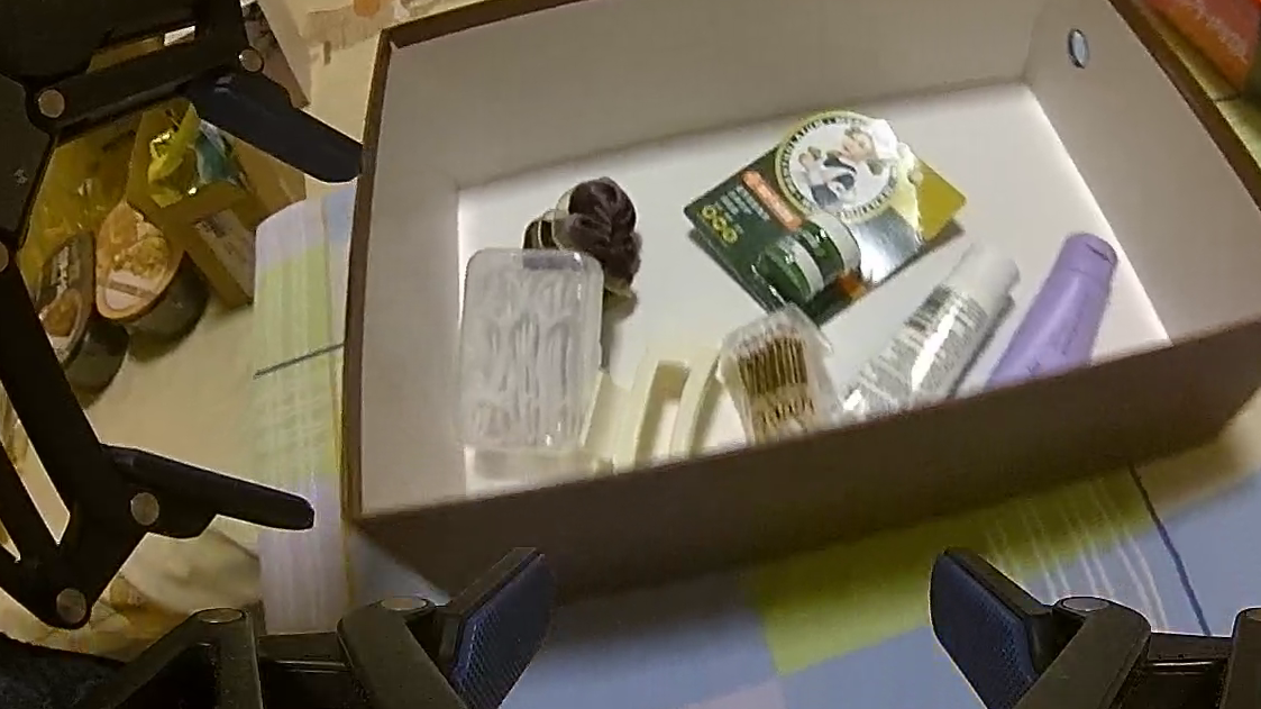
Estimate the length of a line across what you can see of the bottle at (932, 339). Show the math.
True size ≈ 3.1 cm
Opposite edges: (910, 318), (966, 370)
Size in pixels = √((966 - 910)² + (370 - 318)²) = 76 px
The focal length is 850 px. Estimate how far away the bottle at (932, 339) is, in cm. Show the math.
Distance = focal length · true size / size in pixels = 850 · 3.1 / 76 = 34.7 cm
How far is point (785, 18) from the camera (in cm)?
37.5
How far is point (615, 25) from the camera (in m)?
0.360
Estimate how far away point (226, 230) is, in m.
0.666
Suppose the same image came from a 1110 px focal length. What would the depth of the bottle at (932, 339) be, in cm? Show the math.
Distance = focal length · true size / size in pixels = 1110 · 3.1 / 76 = 45.3 cm
